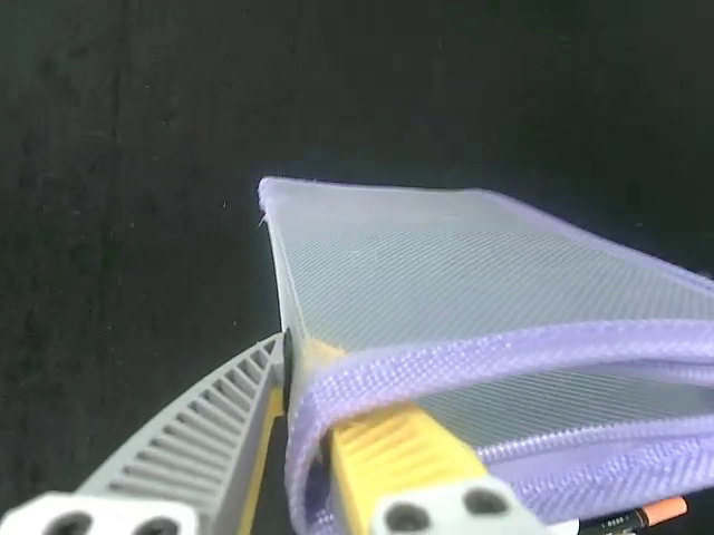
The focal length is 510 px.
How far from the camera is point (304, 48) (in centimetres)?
28.0

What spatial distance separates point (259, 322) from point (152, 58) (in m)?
0.153

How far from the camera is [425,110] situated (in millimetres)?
284

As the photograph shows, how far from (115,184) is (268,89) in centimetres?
9.6

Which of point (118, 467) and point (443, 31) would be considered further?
point (443, 31)

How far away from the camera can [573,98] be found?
0.291 meters

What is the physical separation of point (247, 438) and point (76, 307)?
0.212 m

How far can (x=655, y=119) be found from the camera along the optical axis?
0.969ft

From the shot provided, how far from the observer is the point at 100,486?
7.9 centimetres

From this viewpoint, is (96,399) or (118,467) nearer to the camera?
(118,467)

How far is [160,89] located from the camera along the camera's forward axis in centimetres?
27.4

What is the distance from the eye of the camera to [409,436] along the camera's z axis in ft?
0.301

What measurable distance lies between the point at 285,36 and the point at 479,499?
264mm

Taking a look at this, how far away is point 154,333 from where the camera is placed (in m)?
0.268

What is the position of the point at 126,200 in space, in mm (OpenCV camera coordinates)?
(-116, -32, 271)

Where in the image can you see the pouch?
[469,278]

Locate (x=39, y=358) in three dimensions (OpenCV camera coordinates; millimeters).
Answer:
(-159, 51, 265)

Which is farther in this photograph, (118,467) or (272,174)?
(272,174)
